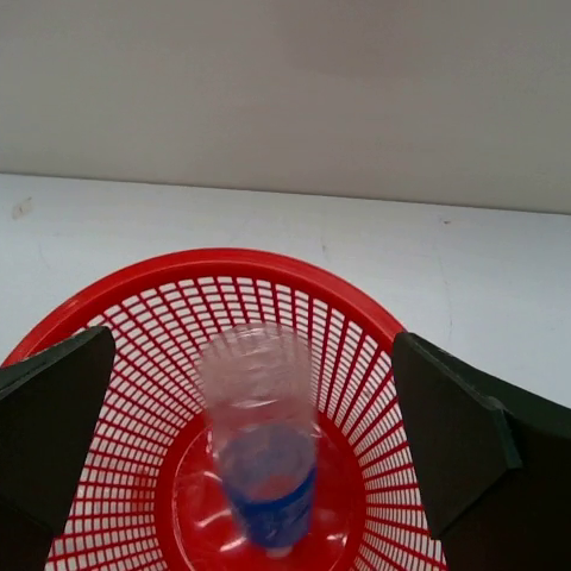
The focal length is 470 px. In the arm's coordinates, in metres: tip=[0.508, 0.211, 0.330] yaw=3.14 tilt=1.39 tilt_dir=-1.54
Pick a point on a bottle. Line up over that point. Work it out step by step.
Bottle: pixel (255, 363)
Going straight down, the gripper lands at: (313, 469)
Offset right in the picture ≈ -0.027 m
Offset up in the picture ≈ 0.049 m
Picture right, in the arm's axes = (cos(yaw), sin(yaw)) = (cos(3.14), sin(3.14)) = (-1.000, 0.002)
Picture up, in the arm's axes = (-sin(yaw), cos(yaw)) = (-0.002, -1.000)
Move = offset right × picture right + offset up × picture up = -0.027 × (-1.000, 0.002) + 0.049 × (-0.002, -1.000) = (0.027, -0.049) m
New position = tip + move = (0.508, 0.211) + (0.027, -0.049) = (0.535, 0.162) m
Distance to move = √(0.027² + (-0.049)²) = 0.056 m
Lined up to begin with (within 0.02 m)? 0.056 ≥ 0.02, so no
